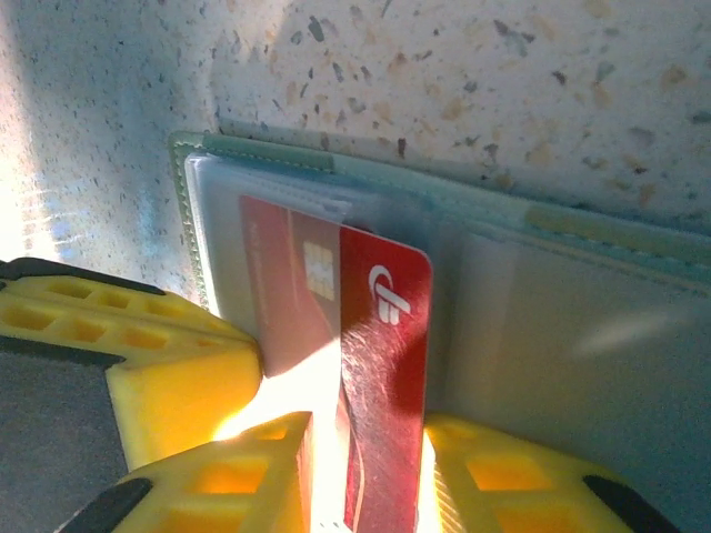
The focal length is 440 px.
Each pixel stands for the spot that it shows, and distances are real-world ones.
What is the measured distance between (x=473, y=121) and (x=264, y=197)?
46 mm

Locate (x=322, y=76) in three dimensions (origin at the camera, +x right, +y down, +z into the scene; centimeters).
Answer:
(-0.7, -3.9, 8.8)

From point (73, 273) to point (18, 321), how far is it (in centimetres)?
2.8

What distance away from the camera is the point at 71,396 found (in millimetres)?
84

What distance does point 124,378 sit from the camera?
8.5 cm

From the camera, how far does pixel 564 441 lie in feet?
0.236

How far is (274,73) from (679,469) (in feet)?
0.338

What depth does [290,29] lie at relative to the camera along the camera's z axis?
3.51 inches

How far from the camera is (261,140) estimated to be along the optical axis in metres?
0.108

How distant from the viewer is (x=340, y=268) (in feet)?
0.271

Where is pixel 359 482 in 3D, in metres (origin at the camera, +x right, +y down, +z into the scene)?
(0.001, 0.050, 0.101)

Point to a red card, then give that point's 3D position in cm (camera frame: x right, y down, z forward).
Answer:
[382, 332], at (0.5, 1.1, 7.9)

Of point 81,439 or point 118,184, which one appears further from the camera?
point 118,184

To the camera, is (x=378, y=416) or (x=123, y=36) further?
(x=123, y=36)

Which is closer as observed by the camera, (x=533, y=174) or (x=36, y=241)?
(x=533, y=174)

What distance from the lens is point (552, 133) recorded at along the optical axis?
0.207 feet

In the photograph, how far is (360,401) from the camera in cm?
9.1

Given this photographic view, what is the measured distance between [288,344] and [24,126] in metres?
0.235
